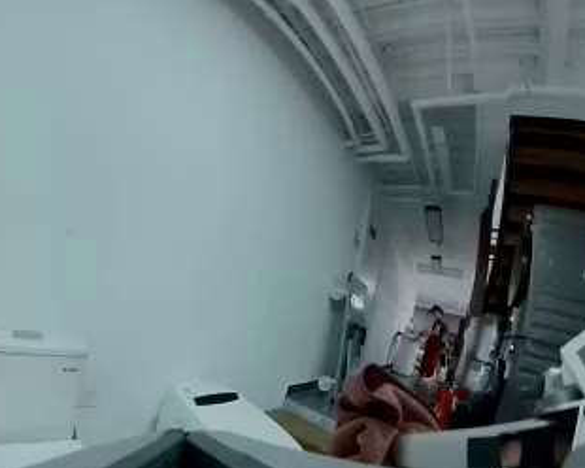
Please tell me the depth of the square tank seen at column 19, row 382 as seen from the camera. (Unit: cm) 41.7 cm
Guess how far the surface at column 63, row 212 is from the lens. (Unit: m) 0.716 m
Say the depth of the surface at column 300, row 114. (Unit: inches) 80.9 in
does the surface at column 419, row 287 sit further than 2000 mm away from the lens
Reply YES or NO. YES
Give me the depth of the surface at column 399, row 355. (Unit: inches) 228.3 in
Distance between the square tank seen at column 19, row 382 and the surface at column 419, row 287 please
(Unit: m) 6.327 m
